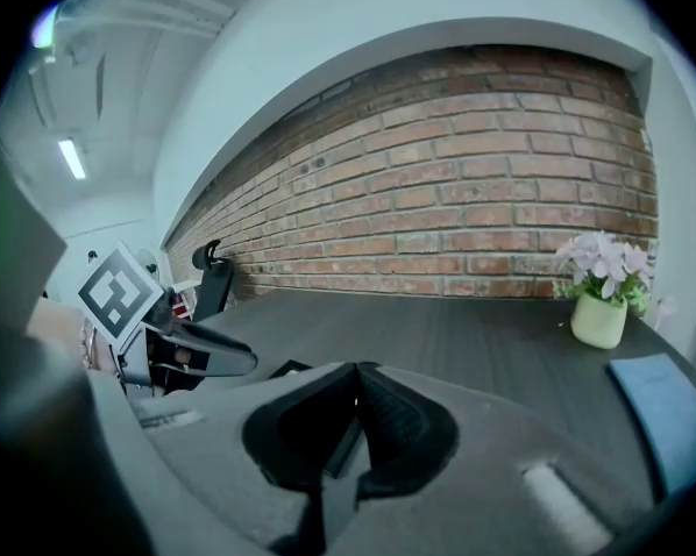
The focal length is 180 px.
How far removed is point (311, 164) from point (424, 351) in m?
0.63

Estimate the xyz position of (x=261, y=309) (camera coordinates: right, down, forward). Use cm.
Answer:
(-28.3, 10.5, 54.2)

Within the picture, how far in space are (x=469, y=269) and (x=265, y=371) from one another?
495 mm

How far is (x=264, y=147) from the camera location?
0.62 metres

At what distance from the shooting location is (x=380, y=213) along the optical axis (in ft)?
1.55

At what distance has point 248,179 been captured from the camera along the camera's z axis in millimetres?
725

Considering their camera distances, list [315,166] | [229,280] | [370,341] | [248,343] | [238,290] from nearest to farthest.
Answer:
[370,341] → [248,343] → [315,166] → [229,280] → [238,290]

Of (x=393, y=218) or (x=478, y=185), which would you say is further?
(x=393, y=218)

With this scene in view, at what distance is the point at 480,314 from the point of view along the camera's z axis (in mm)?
319

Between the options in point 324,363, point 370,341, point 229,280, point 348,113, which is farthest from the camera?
point 229,280

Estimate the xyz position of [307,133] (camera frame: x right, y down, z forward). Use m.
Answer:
(-0.146, -0.506, 0.506)

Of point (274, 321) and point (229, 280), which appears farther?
point (229, 280)

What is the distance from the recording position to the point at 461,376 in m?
0.19

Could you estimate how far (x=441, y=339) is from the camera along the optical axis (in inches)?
10.96

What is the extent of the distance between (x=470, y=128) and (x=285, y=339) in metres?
0.65

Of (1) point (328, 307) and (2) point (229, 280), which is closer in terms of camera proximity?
(1) point (328, 307)

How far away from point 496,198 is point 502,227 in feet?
0.23

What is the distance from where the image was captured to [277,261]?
2.458 ft

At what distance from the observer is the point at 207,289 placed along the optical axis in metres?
0.90

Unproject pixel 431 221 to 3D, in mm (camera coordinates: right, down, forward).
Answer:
(210, -143, 406)

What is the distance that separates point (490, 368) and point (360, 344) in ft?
0.70

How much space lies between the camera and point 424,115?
12.93 inches

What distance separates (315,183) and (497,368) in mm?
657
